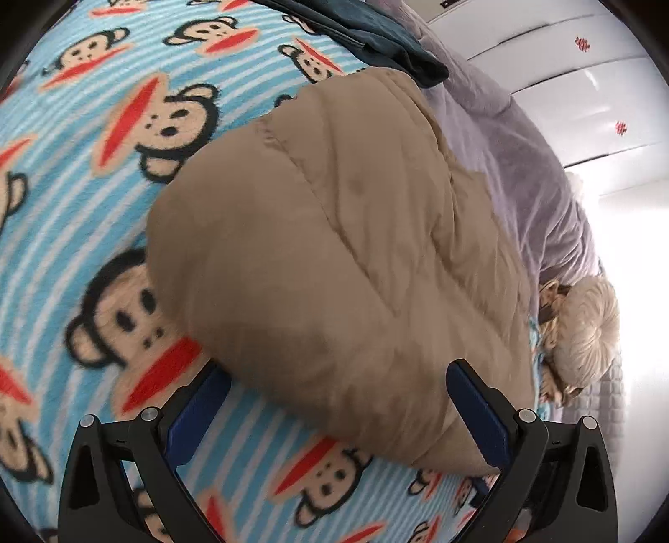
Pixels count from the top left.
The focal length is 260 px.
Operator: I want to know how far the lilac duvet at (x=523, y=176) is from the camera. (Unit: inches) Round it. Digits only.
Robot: 22
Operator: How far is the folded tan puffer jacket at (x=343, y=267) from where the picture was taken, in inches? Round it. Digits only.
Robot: 4
